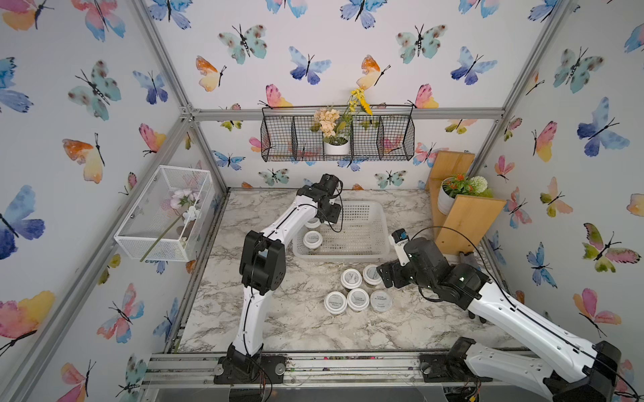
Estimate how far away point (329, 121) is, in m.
0.828
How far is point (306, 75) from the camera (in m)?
0.874
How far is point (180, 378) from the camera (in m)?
0.745
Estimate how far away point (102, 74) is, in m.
0.638
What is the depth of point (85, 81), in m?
0.598
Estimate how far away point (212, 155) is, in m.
1.115
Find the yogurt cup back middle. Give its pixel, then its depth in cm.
(350, 278), 87.1 cm
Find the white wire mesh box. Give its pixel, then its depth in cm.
(172, 213), 75.0 cm
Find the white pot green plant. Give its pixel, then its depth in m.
(450, 187), 0.943 m
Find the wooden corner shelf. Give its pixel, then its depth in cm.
(468, 221), 85.8 cm
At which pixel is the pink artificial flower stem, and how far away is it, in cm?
(184, 203), 76.6 cm
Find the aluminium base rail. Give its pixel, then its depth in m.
(286, 370), 0.752 m
